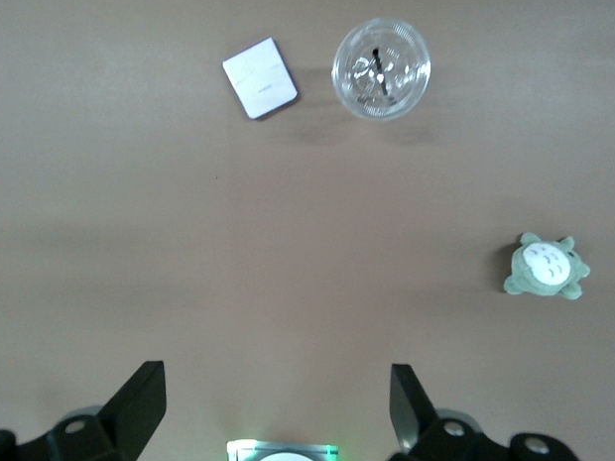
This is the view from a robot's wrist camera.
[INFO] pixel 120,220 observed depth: 23in
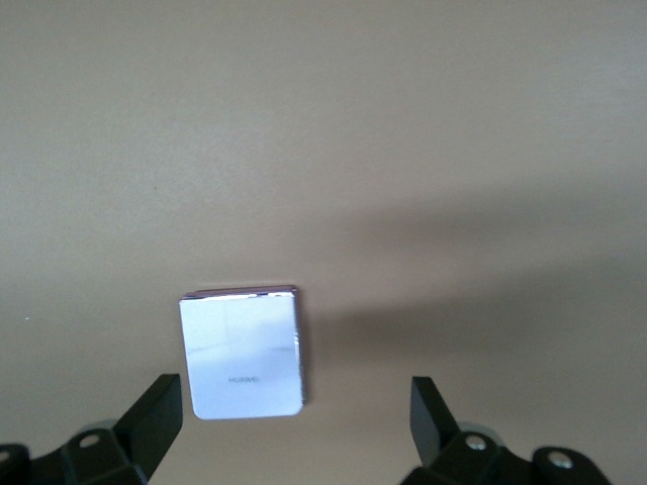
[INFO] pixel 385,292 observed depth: 10in
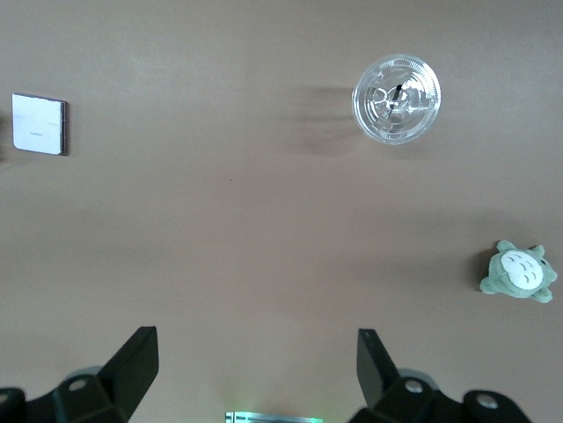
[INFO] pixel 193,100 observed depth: 21in
